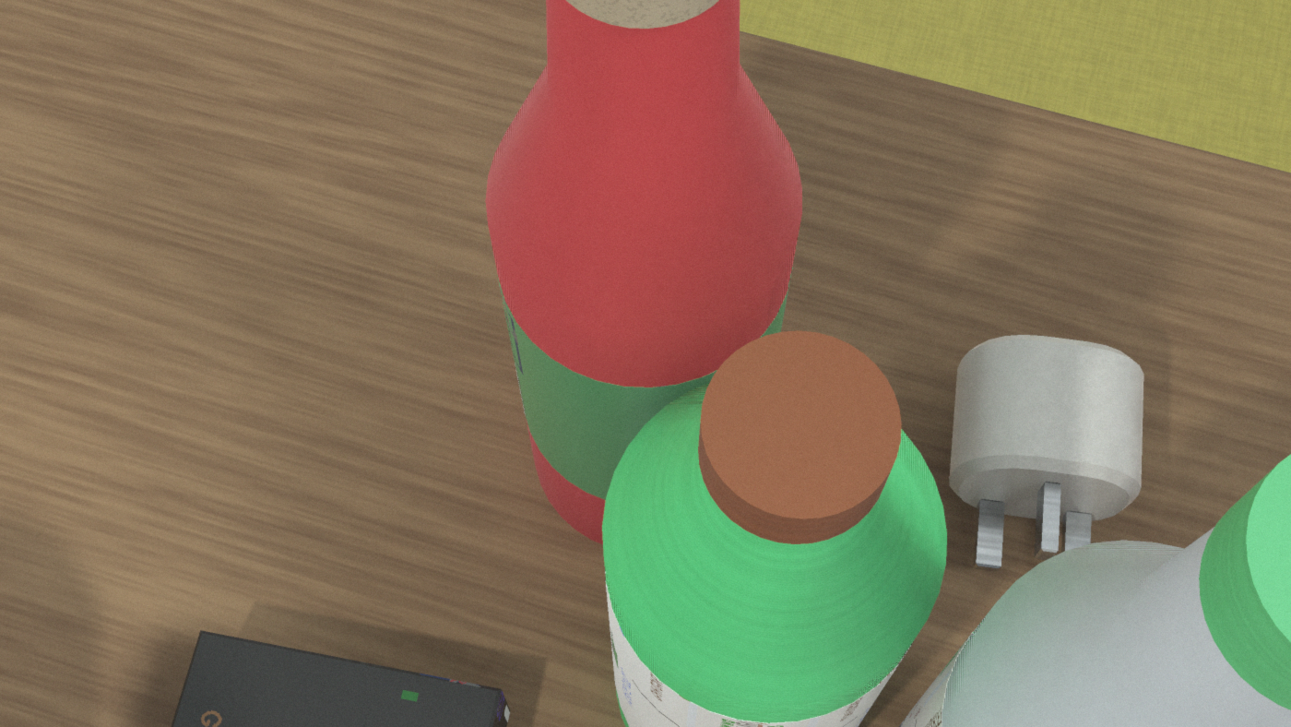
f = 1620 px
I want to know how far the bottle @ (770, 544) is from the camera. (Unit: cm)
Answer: 25.4 centimeters
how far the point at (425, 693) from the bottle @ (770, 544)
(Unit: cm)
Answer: 15.2 centimeters
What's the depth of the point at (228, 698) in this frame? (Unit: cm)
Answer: 37.9 centimeters
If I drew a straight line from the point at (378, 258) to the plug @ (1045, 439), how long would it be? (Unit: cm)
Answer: 19.0 centimeters
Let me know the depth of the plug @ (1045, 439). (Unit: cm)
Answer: 39.0 centimeters
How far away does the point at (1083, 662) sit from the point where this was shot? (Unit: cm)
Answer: 23.8 centimeters
